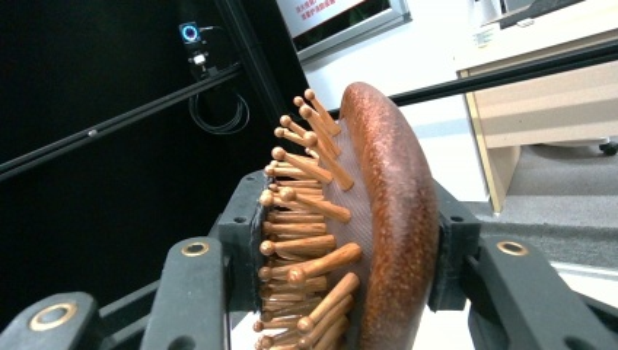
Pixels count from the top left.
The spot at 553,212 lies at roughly 127 centimetres from the camera.
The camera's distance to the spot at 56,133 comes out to 100 centimetres.
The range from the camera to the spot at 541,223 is 125 centimetres.
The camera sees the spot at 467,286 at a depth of 8 centimetres.
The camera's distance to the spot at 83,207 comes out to 106 centimetres.
